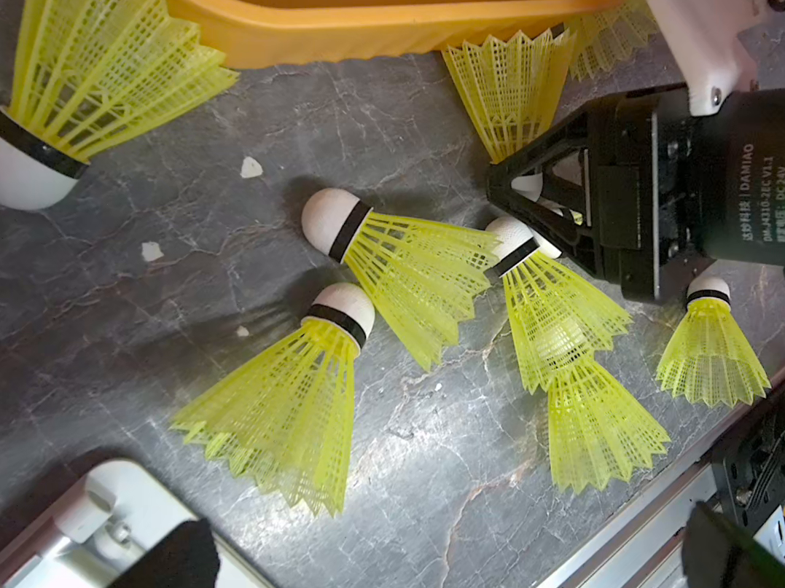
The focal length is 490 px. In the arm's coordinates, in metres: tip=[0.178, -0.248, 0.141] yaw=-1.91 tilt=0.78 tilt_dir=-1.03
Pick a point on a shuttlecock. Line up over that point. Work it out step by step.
Shuttlecock: pixel (114, 67)
Spot straight below the gripper: (325, 450)
Gap right in the image ≈ -0.064 m
Gap up in the image ≈ 0.110 m
Image right, in the arm's axes = (cos(yaw), sin(yaw)) = (cos(-1.91), sin(-1.91)) = (-0.333, -0.943)
Image up, in the arm's axes = (-sin(yaw), cos(yaw)) = (0.943, -0.333)
Move = gap right × image right + gap up × image up = -0.064 × (-0.333, -0.943) + 0.110 × (0.943, -0.333) = (0.125, 0.024) m
Target = tip + move = (0.178, -0.248) + (0.125, 0.024) = (0.303, -0.224) m
Length of the move = √(0.125² + 0.024²) = 0.127 m
Already lined up (within 0.02 m)? 0.127 ≥ 0.02, so no
